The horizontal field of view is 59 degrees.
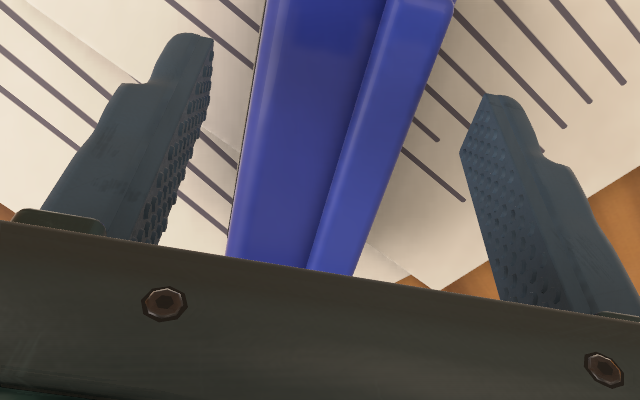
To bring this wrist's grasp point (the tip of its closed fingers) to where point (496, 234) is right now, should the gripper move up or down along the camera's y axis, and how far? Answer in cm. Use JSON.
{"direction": "down", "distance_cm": 3.5}

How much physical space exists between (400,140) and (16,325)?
13.1 centimetres

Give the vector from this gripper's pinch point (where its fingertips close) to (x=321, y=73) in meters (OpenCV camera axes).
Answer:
(-0.006, -0.010, 0.015)

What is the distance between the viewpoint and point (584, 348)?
0.220 ft

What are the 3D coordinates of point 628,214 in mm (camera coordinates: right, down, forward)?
(151, 7, 276)

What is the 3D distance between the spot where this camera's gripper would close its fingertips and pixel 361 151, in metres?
0.026

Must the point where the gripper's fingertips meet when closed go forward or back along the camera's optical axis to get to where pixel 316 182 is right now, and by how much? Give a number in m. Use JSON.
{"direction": "forward", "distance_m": 0.040}

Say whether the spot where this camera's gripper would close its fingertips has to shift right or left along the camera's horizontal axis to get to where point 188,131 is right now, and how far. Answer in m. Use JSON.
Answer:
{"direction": "left", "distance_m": 0.035}

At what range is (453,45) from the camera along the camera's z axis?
0.664 feet

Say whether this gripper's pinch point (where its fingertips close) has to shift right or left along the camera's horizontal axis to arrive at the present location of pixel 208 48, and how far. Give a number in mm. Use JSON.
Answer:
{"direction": "left", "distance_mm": 33}

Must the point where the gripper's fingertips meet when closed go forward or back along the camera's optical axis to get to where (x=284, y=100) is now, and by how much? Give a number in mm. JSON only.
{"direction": "forward", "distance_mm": 21}

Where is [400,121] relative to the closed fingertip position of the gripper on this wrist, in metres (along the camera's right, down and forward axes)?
(0.017, 0.004, 0.015)

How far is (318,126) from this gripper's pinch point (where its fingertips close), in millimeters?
28

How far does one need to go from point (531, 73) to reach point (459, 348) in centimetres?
17.0

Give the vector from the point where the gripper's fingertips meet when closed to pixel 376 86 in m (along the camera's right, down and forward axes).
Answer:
(0.009, -0.005, 0.008)

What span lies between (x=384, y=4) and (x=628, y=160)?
5.54 inches

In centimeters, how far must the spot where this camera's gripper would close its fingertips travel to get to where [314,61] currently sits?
2.0

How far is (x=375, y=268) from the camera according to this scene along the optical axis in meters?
0.299

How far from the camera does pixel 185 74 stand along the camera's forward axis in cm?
12.4

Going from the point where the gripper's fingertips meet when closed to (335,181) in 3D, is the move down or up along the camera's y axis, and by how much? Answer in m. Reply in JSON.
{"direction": "down", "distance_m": 0.021}
